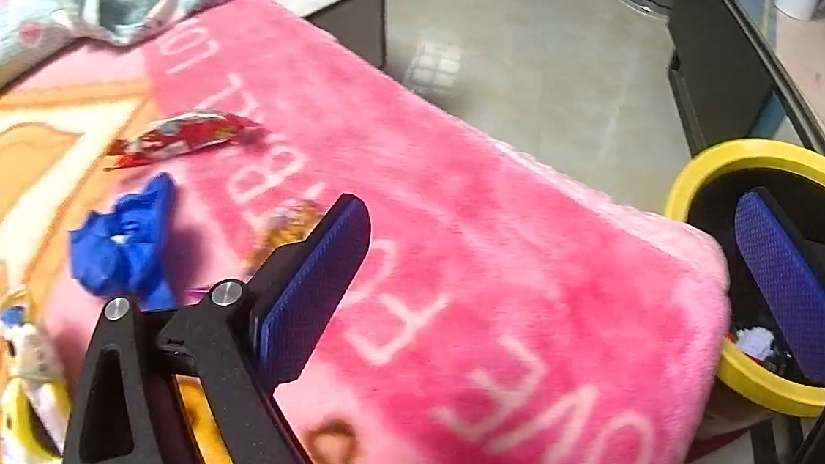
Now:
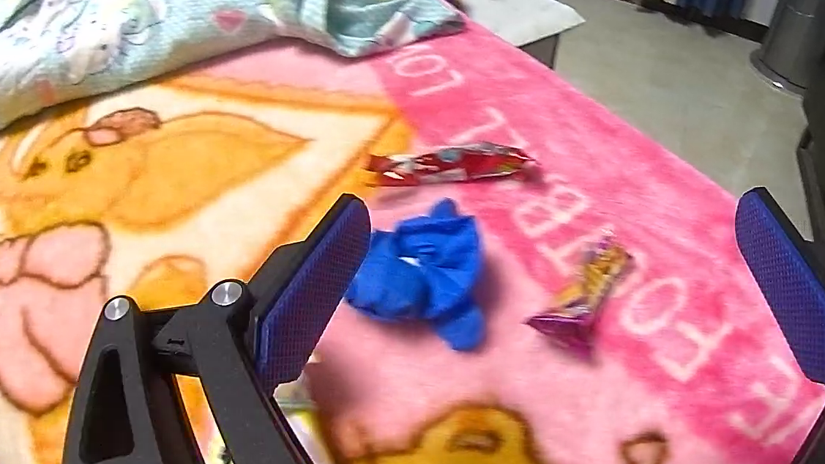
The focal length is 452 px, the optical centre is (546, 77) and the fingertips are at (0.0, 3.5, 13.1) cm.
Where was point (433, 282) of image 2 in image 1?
[131, 257]
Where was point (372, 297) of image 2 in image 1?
[80, 274]
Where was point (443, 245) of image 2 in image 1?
[142, 220]
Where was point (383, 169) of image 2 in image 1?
[121, 152]
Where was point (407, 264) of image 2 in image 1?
[112, 241]
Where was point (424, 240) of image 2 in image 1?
[131, 216]
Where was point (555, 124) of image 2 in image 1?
[290, 80]
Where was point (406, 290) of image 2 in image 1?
[105, 266]
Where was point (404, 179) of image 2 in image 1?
[136, 159]
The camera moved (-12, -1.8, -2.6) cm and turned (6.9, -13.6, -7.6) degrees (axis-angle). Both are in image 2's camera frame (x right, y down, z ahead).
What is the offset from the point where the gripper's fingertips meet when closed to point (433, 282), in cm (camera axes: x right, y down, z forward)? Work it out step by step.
In image 1: (131, 257)
Lens distortion: too large to triangulate
Estimated depth ≈ 19.3 cm
Right of the camera ≈ -5.3 cm
Down from the camera ≈ 9.7 cm
Offset = (right, down, depth) - fingertips = (-5.3, 9.7, 19.3) - (0.0, 3.5, 13.1) = (-5.3, 6.2, 6.2) cm
Is that point where the fingertips would close? no
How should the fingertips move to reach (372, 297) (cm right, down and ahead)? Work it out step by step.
In image 1: (80, 274)
Lens distortion: too large to triangulate
Estimated depth ≈ 17.4 cm
Right of the camera ≈ -7.8 cm
Down from the camera ≈ 9.8 cm
Offset = (right, down, depth) - fingertips = (-7.8, 9.8, 17.4) - (0.0, 3.5, 13.1) = (-7.8, 6.3, 4.3) cm
Is that point where the fingertips would close? no
